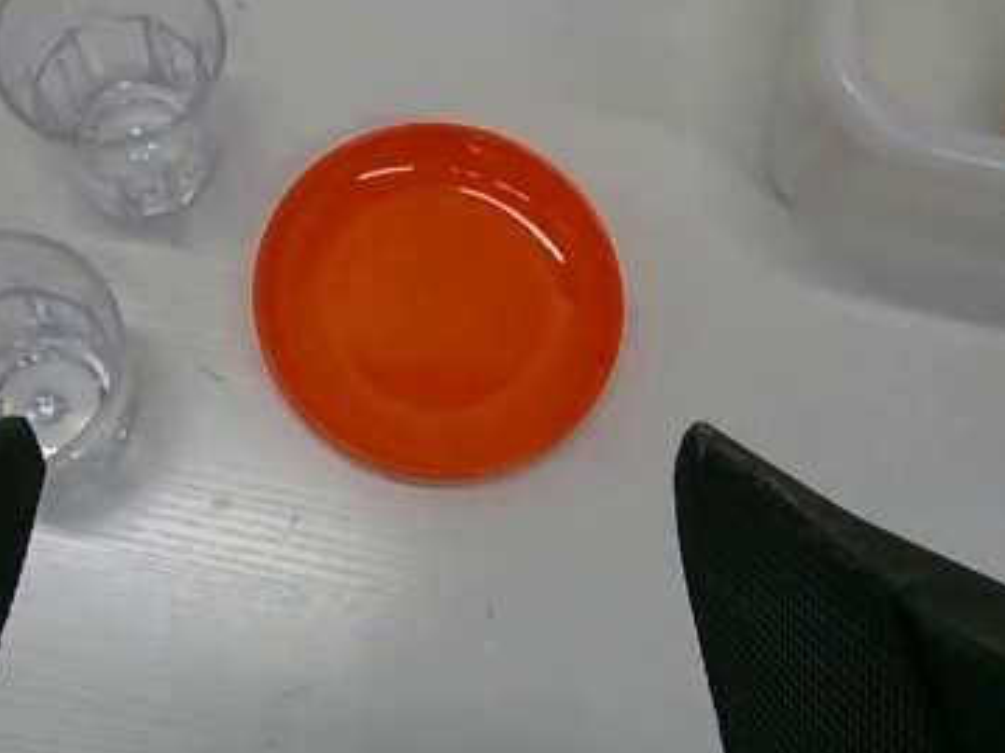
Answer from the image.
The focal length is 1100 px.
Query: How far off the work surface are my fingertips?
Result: Roughly 28.9 cm.
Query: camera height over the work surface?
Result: Roughly 43.7 cm.
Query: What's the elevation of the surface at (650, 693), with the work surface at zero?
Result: Roughly 0.0 cm.
